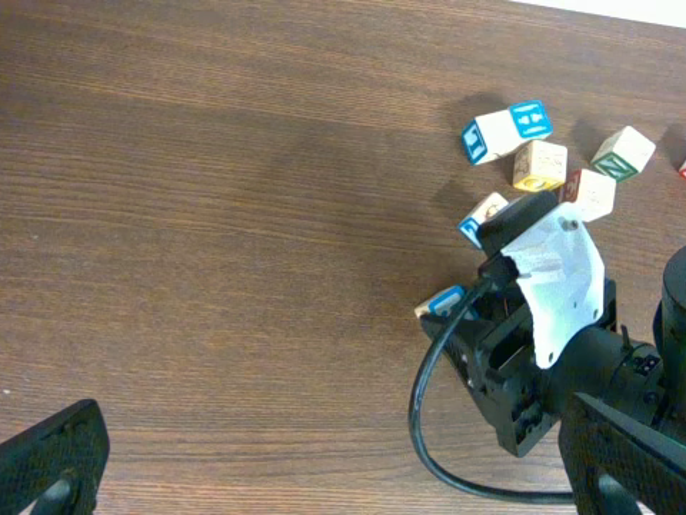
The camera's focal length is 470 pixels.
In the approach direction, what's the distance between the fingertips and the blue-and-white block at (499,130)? 308 millimeters
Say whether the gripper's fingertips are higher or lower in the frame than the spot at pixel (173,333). lower
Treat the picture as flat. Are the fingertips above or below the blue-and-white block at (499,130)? below
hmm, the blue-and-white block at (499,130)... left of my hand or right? right
